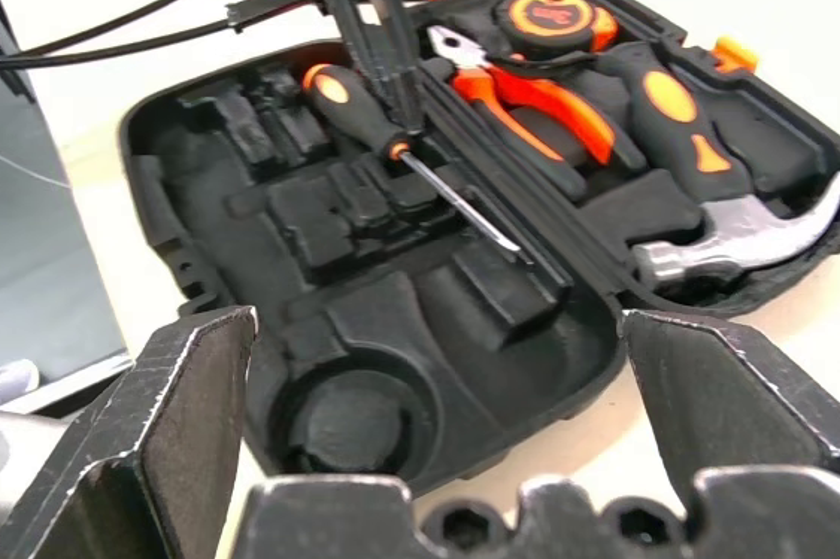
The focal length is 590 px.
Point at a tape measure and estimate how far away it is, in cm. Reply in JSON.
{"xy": [548, 21], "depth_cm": 32.2}
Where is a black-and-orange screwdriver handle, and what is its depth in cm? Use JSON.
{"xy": [673, 131], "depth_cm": 26.6}
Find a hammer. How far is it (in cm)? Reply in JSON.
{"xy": [746, 237], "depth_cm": 23.1}
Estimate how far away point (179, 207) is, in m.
0.275
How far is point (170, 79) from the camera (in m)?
0.349
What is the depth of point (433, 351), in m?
0.211
